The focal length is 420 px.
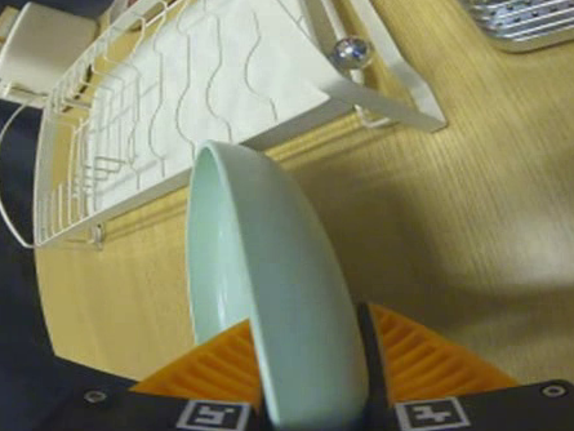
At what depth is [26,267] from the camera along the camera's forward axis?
1.005 metres

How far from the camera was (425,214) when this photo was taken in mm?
224

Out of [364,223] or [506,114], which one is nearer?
[506,114]

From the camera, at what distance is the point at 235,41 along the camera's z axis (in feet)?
1.118

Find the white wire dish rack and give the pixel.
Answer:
(197, 87)

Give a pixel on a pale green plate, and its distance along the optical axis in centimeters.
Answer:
(268, 290), 10.0 centimeters

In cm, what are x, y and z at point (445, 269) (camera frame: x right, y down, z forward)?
(8.4, 3.4, 21.3)

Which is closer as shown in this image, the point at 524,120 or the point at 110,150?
the point at 524,120

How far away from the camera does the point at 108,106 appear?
0.489 meters

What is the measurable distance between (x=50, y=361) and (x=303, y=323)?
118.0cm

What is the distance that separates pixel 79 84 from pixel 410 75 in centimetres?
44.4

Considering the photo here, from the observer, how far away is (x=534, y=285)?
7.13 inches

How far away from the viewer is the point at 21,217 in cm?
102.3

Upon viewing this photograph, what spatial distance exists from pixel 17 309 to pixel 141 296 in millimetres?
843

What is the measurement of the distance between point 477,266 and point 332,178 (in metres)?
0.110

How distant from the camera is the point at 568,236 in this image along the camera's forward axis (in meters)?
0.172

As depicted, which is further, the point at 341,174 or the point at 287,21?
the point at 341,174

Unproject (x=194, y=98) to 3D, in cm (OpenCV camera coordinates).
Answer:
(-8.7, -12.2, 37.0)

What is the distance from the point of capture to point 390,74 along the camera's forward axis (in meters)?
0.237
